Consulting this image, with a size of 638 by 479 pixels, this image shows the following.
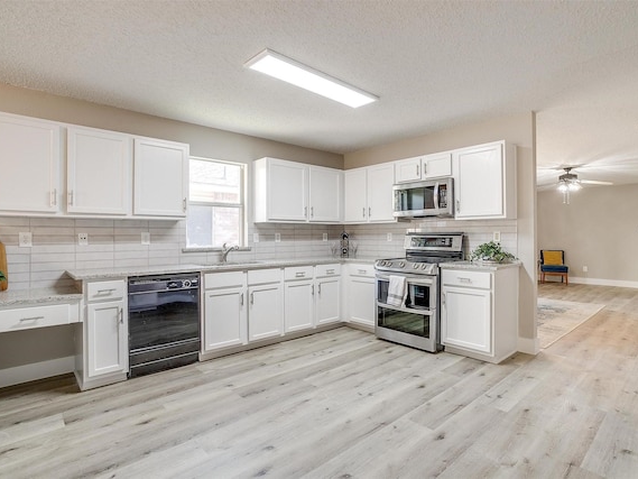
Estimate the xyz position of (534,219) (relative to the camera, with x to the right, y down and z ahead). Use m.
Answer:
(2.17, -0.20, 3.64)

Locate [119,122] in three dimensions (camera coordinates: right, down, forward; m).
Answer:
(-1.93, -1.13, 3.62)

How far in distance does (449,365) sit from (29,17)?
4.00 m

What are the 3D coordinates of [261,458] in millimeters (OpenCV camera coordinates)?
(-317, 1218, 2056)

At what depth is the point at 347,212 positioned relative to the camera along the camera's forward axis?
5202mm

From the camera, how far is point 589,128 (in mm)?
4183

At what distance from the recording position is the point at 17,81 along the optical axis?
9.90 ft

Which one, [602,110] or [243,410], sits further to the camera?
[602,110]

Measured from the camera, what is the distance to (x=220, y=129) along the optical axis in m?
4.33

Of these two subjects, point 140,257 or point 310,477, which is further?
point 140,257

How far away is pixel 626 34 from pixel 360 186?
10.3 ft

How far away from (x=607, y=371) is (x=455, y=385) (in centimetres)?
148

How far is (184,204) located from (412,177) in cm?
260

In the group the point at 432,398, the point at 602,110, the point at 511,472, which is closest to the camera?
the point at 511,472

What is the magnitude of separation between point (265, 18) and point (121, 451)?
2630 millimetres

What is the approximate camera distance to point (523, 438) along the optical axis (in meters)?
2.19

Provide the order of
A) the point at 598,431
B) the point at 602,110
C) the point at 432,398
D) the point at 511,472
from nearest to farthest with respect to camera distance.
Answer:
the point at 511,472 → the point at 598,431 → the point at 432,398 → the point at 602,110

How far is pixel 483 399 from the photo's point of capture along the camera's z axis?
2.71 metres

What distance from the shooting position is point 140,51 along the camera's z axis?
2.53 m

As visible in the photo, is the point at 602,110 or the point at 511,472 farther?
the point at 602,110

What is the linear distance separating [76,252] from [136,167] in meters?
0.94

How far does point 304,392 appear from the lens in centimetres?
289

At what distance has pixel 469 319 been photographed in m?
3.57
